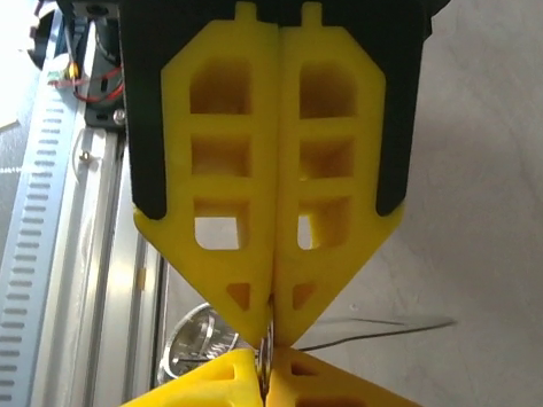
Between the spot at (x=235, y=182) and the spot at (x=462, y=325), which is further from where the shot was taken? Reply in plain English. Measured from the camera, the farther of the spot at (x=462, y=325) and the spot at (x=235, y=182) is the spot at (x=462, y=325).
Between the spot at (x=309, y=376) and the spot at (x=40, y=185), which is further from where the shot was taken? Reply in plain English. Measured from the camera, the farther of the spot at (x=40, y=185) and the spot at (x=309, y=376) is the spot at (x=40, y=185).
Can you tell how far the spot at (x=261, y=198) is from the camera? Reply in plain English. Along the camera's viewing axis, the spot at (x=261, y=198) is 3.2 inches out.
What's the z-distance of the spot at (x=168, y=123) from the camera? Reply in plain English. The z-distance from the camera to the spot at (x=168, y=123) is 2.9 inches.
